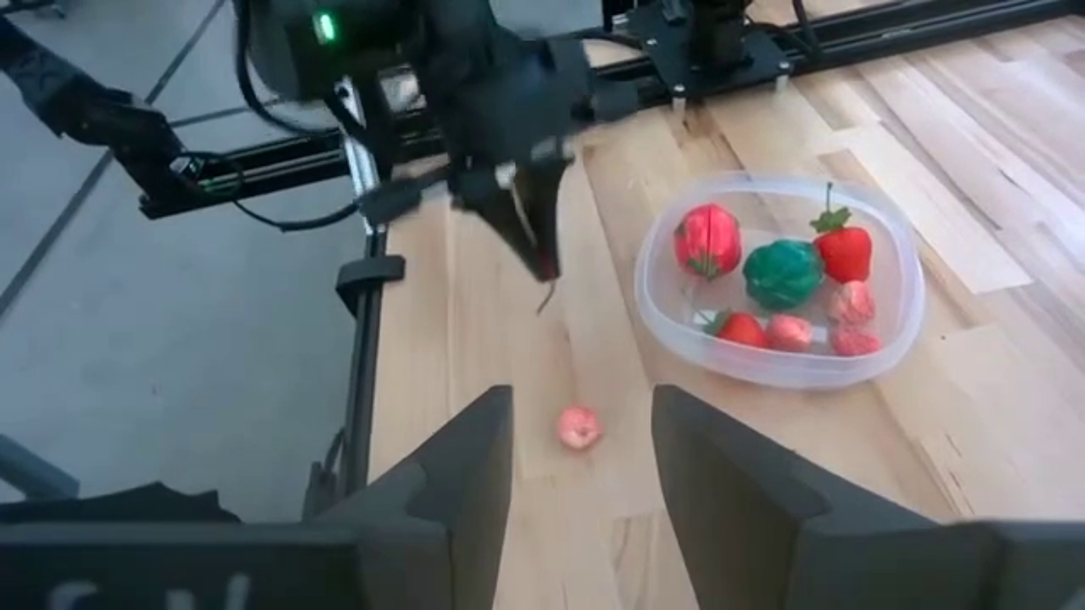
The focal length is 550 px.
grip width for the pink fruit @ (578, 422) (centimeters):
2.6
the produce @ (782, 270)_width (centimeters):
4.9
